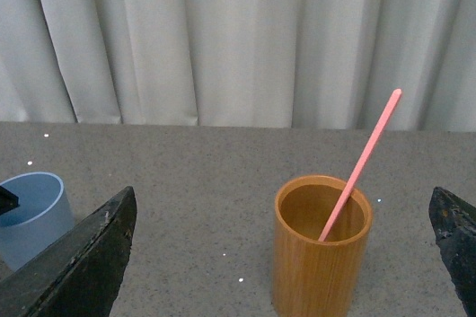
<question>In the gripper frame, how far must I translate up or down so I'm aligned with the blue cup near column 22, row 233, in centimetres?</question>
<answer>The gripper's vertical error to the blue cup near column 22, row 233, expressed in its own frame, is 18.6 cm down.</answer>
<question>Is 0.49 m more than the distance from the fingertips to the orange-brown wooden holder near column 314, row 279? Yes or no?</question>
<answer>yes</answer>
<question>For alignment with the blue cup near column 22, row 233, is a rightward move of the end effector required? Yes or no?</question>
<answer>no</answer>
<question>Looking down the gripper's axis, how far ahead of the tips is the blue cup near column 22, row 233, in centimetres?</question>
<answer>For the fingertips to be even with the blue cup near column 22, row 233, the arm must advance 15.0 cm.</answer>
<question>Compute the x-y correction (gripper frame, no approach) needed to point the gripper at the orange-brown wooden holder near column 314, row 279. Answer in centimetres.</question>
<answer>To line the gripper up with the orange-brown wooden holder near column 314, row 279 in its own frame, it should move 4.9 cm to the right and 19.8 cm down.</answer>
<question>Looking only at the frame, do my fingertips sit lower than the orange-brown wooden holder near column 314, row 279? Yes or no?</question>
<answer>No.</answer>
